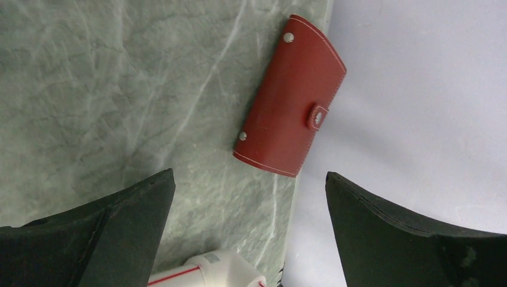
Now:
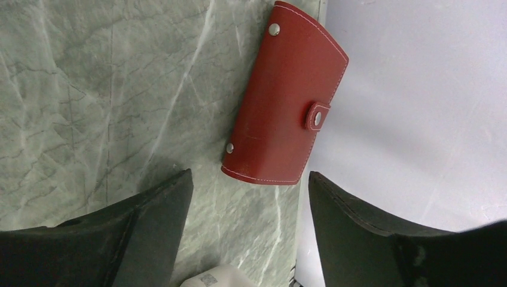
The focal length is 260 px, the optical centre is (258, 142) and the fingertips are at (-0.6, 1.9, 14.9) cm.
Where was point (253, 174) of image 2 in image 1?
[261, 161]
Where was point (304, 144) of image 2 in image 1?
[304, 141]
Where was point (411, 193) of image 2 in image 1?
[394, 194]
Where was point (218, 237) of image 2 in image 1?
[221, 221]
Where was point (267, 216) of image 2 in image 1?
[264, 209]
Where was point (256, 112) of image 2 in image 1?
[267, 105]
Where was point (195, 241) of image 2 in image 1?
[202, 222]
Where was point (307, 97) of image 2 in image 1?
[310, 98]
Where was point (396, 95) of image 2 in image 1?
[384, 106]
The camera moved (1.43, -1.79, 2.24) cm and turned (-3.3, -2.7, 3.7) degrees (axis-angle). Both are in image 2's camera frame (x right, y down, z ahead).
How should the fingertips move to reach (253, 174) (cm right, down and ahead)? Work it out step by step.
Same point in image 1: (261, 161)
Lens distortion: small
Corrected for the turn = (261, 161) rotated by (3.3, 2.7, -3.7) degrees = (274, 145)
Parallax in y = 145 - 174 = -29 px
Pixels from centre = 145 - 142 = 3 px
Depth = (focal length * move down - pixels from centre * move ahead) / parallax = (260 * (-1.79) - 3 * 2.24) / (-29) = (-465.4 - 6.72) / (-29) = -472.12 / (-29) = 16.3 cm
Right of the camera = (x - centre x) * depth / focal length = (253 - 258) * 16.3 / 260 = -0.3 cm
Down from the camera = (y - centre y) * depth / focal length = (174 - 142) * 16.3 / 260 = 2.0 cm
From the fingertips = (right, down, depth) - fingertips = (-0.3, 2.0, 16.3) - (-0.6, 1.9, 14.9) = (0.3, 0.1, 1.4) cm
Between the fingers? maybe
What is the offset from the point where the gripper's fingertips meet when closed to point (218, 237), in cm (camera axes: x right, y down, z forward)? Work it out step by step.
Same point in image 1: (221, 221)
Lens distortion: small
Corrected for the turn = (221, 221) rotated by (3.3, 2.7, -3.7) degrees = (238, 206)
Parallax in y = 206 - 237 = -31 px
Pixels from centre = 206 - 142 = 64 px
Depth = (focal length * move down - pixels from centre * move ahead) / parallax = (260 * (-1.79) - 64 * 2.24) / (-31) = (-465.4 - 143.36) / (-31) = -608.76 / (-31) = 19.6 cm
Right of the camera = (x - centre x) * depth / focal length = (218 - 258) * 19.6 / 260 = -3.0 cm
Down from the camera = (y - centre y) * depth / focal length = (237 - 142) * 19.6 / 260 = 7.2 cm
From the fingertips = (right, down, depth) - fingertips = (-3.0, 7.2, 19.6) - (-0.6, 1.9, 14.9) = (-2.4, 5.3, 4.7) cm
Between the fingers? no
